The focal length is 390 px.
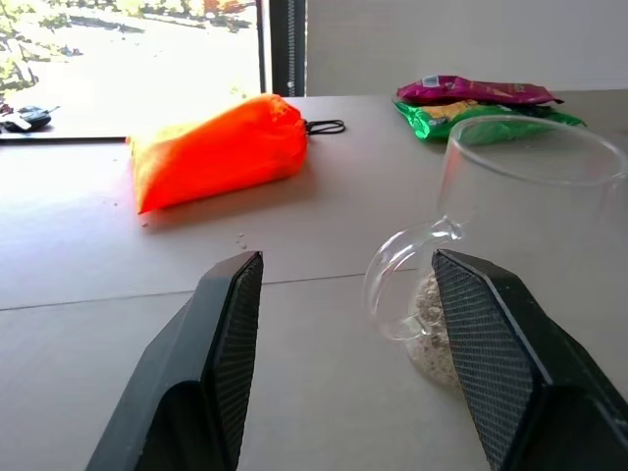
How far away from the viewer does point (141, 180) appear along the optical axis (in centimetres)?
29.4

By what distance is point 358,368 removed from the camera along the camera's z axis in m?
0.19

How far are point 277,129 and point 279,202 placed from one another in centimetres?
7.0

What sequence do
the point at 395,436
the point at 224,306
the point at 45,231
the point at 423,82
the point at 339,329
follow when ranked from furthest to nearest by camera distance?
the point at 423,82 → the point at 45,231 → the point at 339,329 → the point at 395,436 → the point at 224,306

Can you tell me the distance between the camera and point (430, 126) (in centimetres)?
43.6

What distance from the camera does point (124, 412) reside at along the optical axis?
5.7cm

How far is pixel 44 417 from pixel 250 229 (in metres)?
0.16

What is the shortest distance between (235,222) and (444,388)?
0.18 meters

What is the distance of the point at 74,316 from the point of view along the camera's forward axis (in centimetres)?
21.2

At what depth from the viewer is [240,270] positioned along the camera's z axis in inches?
3.19

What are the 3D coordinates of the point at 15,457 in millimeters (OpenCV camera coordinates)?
(-122, 90, 154)

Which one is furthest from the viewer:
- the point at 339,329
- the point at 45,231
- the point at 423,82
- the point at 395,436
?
the point at 423,82

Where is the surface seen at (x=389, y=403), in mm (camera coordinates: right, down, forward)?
(34, 79, 181)

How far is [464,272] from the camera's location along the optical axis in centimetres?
8.2

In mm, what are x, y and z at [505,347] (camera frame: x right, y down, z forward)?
(32, 19, 65)

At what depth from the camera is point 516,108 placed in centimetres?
48.0

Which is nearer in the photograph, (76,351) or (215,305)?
(215,305)

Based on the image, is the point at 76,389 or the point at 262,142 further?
the point at 262,142

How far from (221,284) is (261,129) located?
27.4 centimetres

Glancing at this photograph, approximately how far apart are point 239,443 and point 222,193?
0.27 metres

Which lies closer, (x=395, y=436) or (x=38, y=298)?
(x=395, y=436)

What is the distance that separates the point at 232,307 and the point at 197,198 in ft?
0.85

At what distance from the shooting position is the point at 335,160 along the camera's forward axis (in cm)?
38.3
